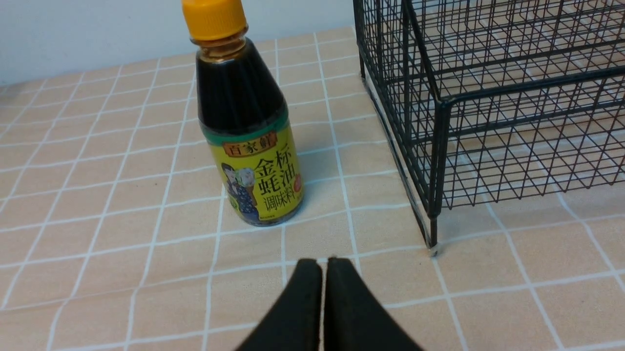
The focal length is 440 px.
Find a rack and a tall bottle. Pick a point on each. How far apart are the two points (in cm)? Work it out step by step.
Rack: pixel (493, 73), depth: about 42.8 cm
Tall bottle: pixel (241, 103), depth: about 24.8 cm
Difference across the image: about 22.2 cm
Depth difference = 42.8 - 24.8 = 18.0 cm
Straight-line distance = sqrt(difference across the image^2 + depth difference^2) = sqrt(22.2^2 + 18.0^2) = 28.6 cm
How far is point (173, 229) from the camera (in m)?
0.331
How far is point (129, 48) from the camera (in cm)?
55.4
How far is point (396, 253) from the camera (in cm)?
28.7
